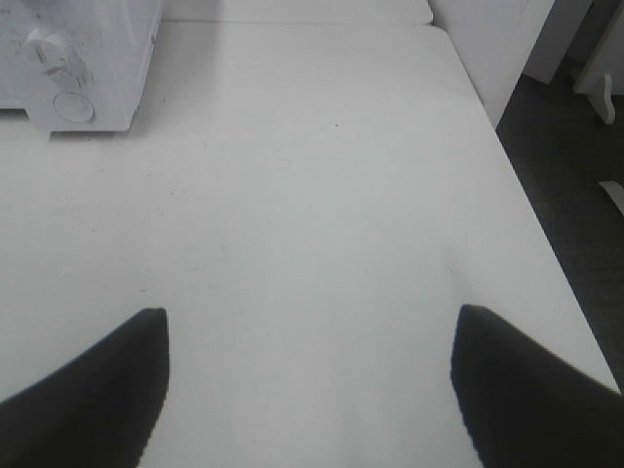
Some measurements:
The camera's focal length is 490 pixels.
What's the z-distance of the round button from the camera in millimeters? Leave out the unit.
472
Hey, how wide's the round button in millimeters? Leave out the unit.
35
